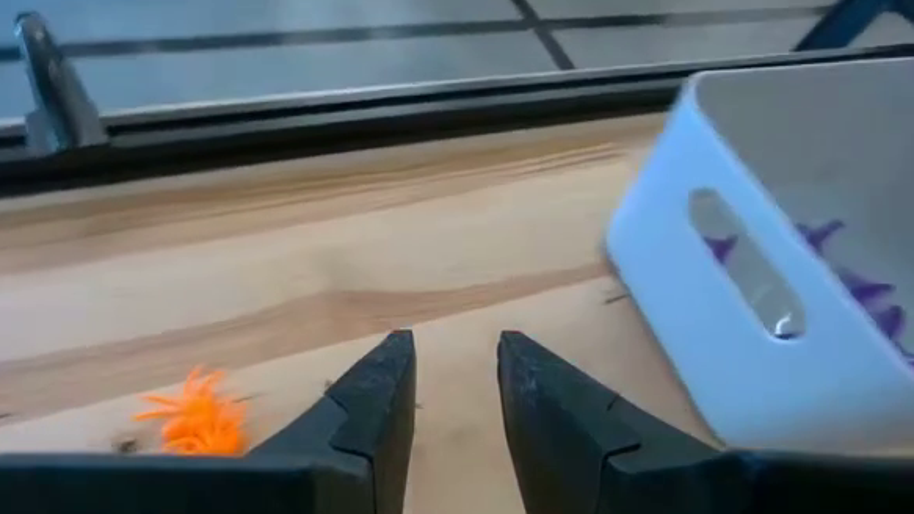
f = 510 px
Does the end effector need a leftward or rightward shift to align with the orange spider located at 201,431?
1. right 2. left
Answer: 2
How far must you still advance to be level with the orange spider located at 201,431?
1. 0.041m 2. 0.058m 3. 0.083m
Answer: 1
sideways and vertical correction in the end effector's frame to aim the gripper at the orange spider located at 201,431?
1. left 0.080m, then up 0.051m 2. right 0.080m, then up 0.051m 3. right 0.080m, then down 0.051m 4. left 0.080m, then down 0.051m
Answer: 4
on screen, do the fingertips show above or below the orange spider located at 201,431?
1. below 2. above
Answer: 2
